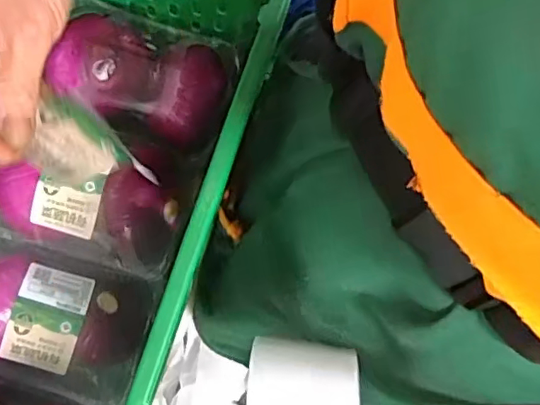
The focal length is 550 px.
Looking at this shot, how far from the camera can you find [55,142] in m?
0.263

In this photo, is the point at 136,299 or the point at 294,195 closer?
the point at 294,195

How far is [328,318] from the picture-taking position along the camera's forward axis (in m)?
0.376

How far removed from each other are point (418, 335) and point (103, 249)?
255mm

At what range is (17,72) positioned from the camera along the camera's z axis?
0.246 meters

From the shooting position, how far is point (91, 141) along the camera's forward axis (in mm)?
271

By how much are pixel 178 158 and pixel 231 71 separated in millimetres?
92

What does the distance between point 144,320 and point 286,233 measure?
0.193 metres

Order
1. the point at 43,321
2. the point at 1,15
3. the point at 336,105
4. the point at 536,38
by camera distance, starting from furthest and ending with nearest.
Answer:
the point at 43,321, the point at 336,105, the point at 1,15, the point at 536,38

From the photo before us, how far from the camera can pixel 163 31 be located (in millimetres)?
517

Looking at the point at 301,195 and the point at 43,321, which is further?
the point at 43,321

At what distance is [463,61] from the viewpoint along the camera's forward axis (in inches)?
6.84

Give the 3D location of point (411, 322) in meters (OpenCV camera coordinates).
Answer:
(0.075, 0.065, 0.313)

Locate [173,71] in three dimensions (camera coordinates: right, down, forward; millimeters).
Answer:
(-85, -113, 471)

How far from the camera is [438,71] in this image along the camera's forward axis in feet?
0.602

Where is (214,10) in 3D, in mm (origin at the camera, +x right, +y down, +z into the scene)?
(-49, -168, 482)

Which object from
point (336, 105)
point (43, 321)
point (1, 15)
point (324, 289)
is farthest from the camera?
point (43, 321)

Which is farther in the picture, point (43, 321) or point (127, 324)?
point (127, 324)

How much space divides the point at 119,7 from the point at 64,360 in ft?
1.043

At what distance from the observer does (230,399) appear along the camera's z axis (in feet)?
3.747

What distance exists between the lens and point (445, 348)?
303 mm

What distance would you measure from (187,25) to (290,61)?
18.9 cm

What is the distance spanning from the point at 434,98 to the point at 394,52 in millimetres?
27
